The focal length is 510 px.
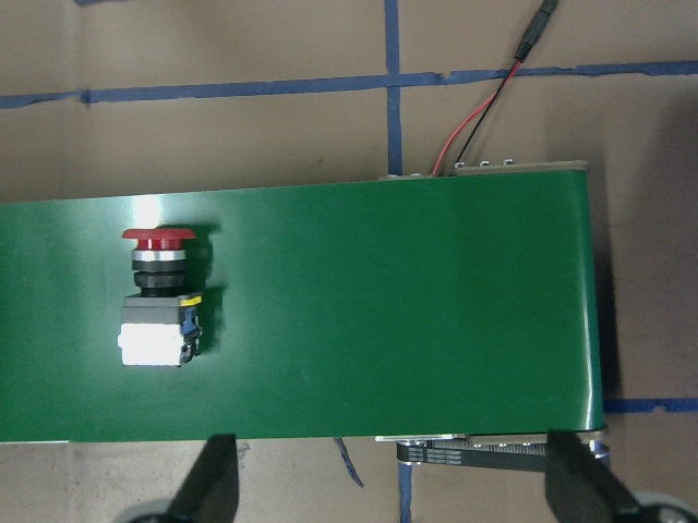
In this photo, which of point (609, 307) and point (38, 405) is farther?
point (609, 307)

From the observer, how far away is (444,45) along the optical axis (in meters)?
0.37

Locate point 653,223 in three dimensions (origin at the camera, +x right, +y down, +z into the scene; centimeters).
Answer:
(21.4, -2.7, 35.8)

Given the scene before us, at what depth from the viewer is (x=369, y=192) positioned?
299mm

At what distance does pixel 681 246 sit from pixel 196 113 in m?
0.36

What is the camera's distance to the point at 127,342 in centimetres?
28.9

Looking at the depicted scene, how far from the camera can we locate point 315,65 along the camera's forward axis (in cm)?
37.7

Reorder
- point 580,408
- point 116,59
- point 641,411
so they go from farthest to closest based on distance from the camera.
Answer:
point 116,59 → point 641,411 → point 580,408

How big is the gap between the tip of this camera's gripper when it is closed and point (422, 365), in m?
0.14

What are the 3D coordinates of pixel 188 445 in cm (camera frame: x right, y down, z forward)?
(-12.1, 13.7, 37.7)

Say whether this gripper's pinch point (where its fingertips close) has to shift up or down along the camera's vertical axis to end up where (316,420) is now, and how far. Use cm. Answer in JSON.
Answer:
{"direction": "down", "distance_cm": 3.5}

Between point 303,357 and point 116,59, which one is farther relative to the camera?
point 116,59

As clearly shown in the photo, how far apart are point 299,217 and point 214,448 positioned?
183mm

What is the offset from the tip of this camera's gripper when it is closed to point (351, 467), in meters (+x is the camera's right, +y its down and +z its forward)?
(-0.011, 0.092, 0.207)

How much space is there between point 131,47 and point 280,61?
0.382ft

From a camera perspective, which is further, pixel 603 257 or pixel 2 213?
pixel 603 257

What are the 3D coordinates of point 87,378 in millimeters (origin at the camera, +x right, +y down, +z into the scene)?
(-160, 71, 307)

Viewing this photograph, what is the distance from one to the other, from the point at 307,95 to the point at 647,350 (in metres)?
0.30

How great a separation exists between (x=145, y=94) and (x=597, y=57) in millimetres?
334

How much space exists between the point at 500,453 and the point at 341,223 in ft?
0.54

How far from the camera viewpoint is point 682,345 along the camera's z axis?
35.4 centimetres

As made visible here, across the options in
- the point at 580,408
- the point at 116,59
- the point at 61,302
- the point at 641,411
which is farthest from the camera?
the point at 116,59

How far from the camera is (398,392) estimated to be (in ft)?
0.97

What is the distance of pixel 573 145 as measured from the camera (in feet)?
1.19

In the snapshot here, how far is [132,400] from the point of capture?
30.4 centimetres

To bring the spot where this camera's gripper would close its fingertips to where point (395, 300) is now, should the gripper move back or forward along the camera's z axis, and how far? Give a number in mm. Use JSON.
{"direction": "forward", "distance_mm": 137}

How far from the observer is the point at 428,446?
0.31m
